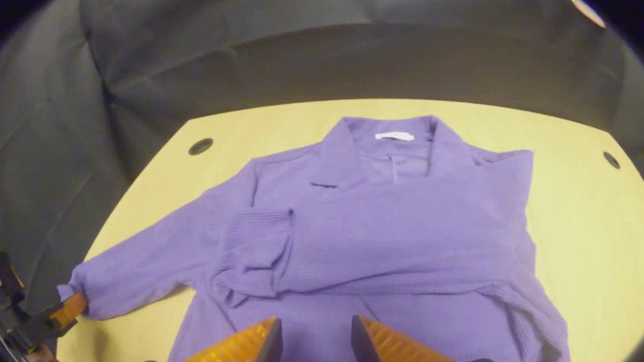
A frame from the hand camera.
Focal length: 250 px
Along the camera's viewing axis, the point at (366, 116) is 0.444 m out.
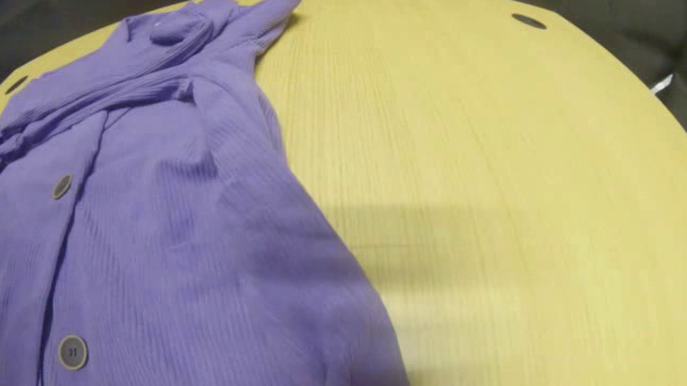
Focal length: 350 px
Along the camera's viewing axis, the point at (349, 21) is 0.357 m out.
